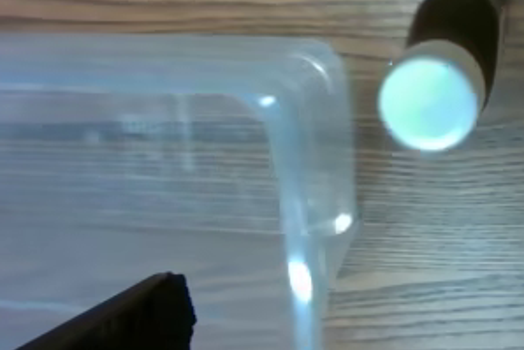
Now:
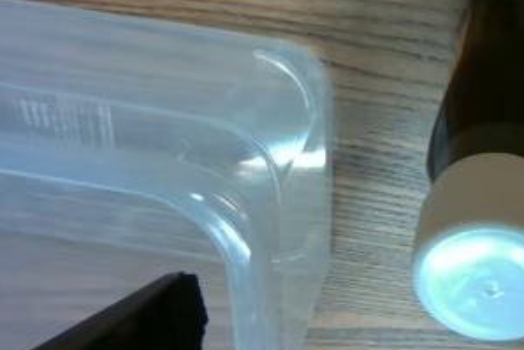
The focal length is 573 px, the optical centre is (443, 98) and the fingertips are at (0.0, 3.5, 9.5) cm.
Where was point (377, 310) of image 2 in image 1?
[401, 266]
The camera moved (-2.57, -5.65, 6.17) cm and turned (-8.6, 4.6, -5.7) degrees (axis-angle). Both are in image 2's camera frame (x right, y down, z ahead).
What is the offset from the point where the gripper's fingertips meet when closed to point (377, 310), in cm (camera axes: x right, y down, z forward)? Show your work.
Match in image 1: (401, 266)
Lens distortion: small
With the camera's turn undone = (401, 266) rotated by (8.6, -4.6, 5.7) degrees = (344, 170)
Shift in y = 170 - 310 = -140 px
Pixels from centre = 170 - 98 = 72 px
Depth = (focal length × move down - pixels from centre × move ahead) / shift = (573 × (-5.65) - 72 × 6.17) / (-140) = (-3237.45 - 444.24) / (-140) = -3681.69 / (-140) = 26.3 cm
Right of the camera = (x - centre x) × depth / focal length = (377 - 443) × 26.3 / 573 = -3.0 cm
Down from the camera = (y - centre y) × depth / focal length = (310 - 98) × 26.3 / 573 = 9.7 cm
From the fingertips = (right, down, depth) - fingertips = (-3.0, 9.7, 26.3) - (0.0, 3.5, 9.5) = (-3.0, 6.2, 16.8) cm
If I closed now, would that point be between the fingertips? no
